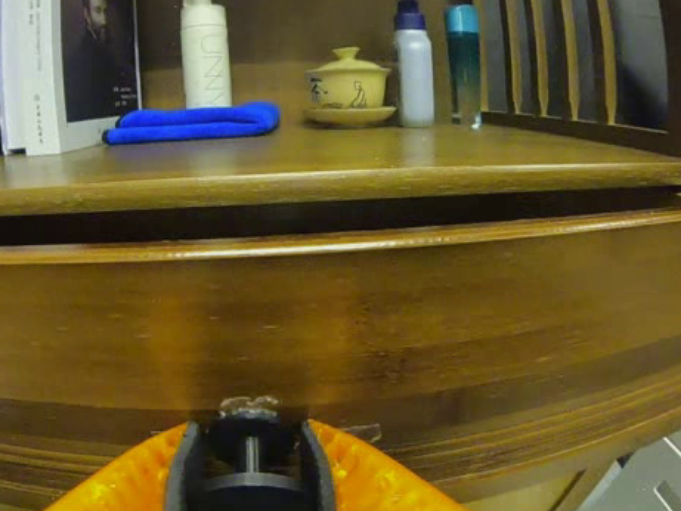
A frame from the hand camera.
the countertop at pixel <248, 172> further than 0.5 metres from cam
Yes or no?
No
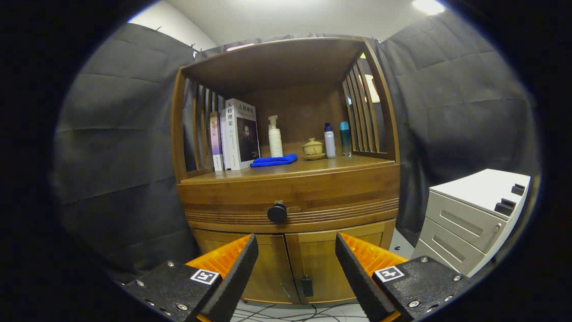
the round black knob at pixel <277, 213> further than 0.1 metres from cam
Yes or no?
Yes
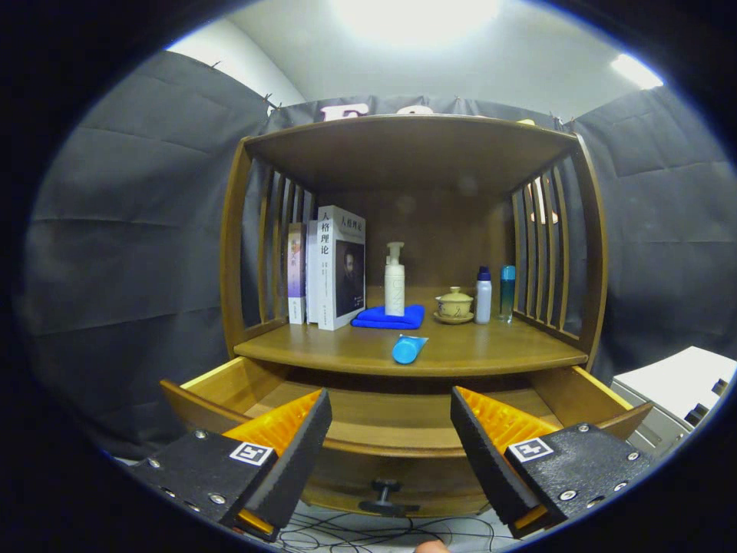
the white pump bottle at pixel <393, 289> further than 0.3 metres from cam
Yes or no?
Yes
